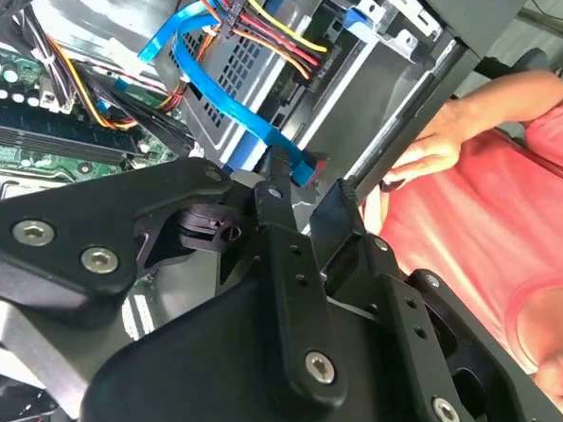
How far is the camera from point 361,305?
0.341ft

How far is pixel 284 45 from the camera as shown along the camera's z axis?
0.561 ft

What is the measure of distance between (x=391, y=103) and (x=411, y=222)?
1.723ft

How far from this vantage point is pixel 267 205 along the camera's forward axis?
0.11 metres

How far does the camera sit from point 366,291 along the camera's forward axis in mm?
106

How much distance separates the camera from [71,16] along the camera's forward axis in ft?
0.84

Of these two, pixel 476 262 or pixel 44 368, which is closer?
pixel 44 368

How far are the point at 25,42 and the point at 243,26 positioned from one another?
122 millimetres

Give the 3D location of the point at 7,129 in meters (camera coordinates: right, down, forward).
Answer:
(-0.194, -0.058, 0.259)

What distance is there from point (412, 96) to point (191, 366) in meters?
0.20

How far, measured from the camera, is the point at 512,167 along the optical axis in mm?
639

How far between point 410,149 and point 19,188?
0.43 meters

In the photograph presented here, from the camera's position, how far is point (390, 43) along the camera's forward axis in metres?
0.20

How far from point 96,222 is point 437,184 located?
27.67 inches

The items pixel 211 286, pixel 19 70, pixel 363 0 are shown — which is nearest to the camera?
pixel 363 0

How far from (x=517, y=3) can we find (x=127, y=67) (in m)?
0.23

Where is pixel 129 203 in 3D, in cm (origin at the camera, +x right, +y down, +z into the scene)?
(-3.5, -0.2, 8.5)

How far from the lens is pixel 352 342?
84mm

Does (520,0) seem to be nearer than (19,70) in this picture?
Yes

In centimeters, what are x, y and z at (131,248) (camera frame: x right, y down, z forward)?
(-3.0, 0.7, 7.5)

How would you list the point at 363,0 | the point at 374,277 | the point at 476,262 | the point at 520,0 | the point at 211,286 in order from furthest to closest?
the point at 476,262
the point at 211,286
the point at 520,0
the point at 363,0
the point at 374,277

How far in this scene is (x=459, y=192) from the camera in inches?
26.38
